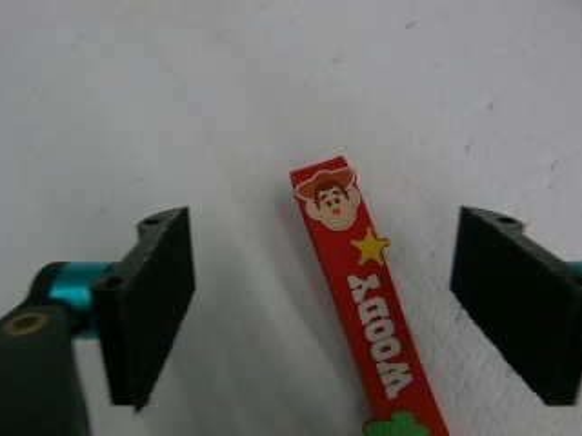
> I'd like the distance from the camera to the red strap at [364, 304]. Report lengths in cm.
~10.5 cm
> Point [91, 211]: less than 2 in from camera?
no
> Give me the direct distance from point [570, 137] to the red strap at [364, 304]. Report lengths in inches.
~3.7 in
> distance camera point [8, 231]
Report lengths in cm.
~11.7 cm
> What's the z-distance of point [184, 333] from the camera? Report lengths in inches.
~4.3 in
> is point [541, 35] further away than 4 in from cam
yes
